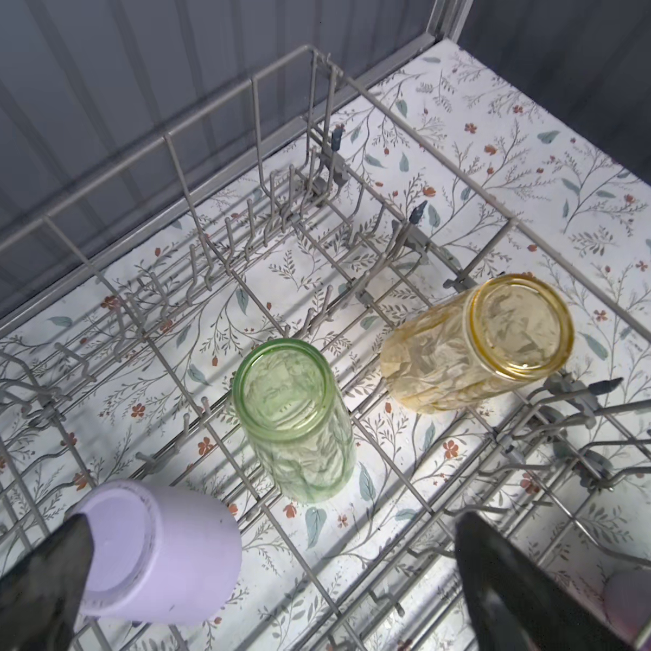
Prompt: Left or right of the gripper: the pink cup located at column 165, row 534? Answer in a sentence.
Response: With respect to the fingers, the pink cup located at column 165, row 534 is located on the left.

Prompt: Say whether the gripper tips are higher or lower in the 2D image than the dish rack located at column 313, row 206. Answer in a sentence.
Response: The gripper tips are lower in the 2D image.

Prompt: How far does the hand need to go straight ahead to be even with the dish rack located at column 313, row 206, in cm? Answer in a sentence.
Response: Projected onto the approach axis, the distance from the fingertips to the dish rack located at column 313, row 206 comes to 35.8 centimeters.

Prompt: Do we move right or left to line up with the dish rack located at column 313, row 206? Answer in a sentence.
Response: In this image, the dish rack located at column 313, row 206 sits on the gripper's right.

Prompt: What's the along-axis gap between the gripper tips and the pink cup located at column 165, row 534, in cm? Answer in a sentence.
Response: The forward offset of the pink cup located at column 165, row 534 from the gripper's fingertips along the gripper's axis is 6.4 centimeters.

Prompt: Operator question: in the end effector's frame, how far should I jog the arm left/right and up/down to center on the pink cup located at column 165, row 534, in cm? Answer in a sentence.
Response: In the tool frame, pointing the fingers straight at the pink cup located at column 165, row 534 calls for a shift of 5.7 centimeters to the left and 9.4 centimeters down.

